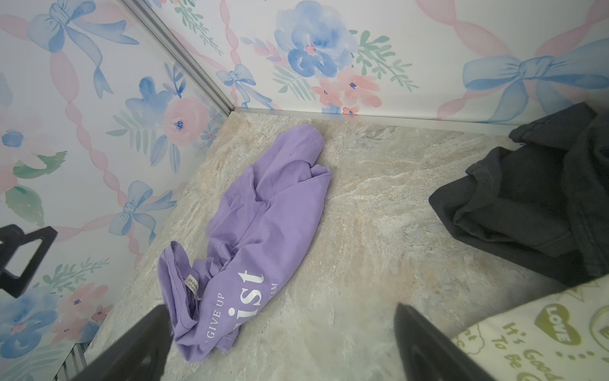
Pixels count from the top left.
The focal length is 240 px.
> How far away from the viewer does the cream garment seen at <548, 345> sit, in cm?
It's roughly 23.2 cm from the lens.
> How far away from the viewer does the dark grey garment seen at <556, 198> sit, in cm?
It's roughly 25.4 cm from the lens.
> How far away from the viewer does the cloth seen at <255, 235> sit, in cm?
It's roughly 43.4 cm from the lens.
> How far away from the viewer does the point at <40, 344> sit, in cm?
It's roughly 49.7 cm from the lens.
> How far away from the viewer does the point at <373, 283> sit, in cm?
It's roughly 34.7 cm from the lens.
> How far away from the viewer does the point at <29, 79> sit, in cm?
It's roughly 39.7 cm from the lens.
